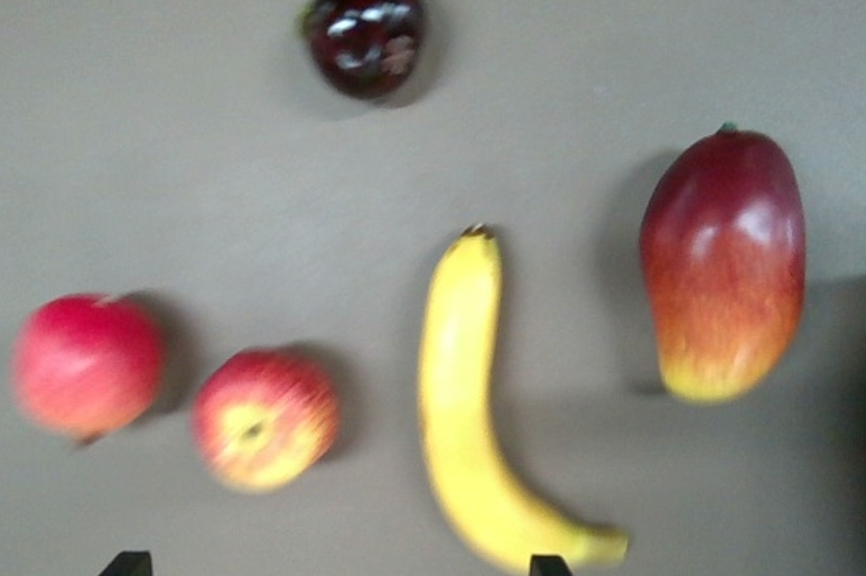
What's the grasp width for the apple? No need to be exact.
3in.
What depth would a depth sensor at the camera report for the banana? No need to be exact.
13in.
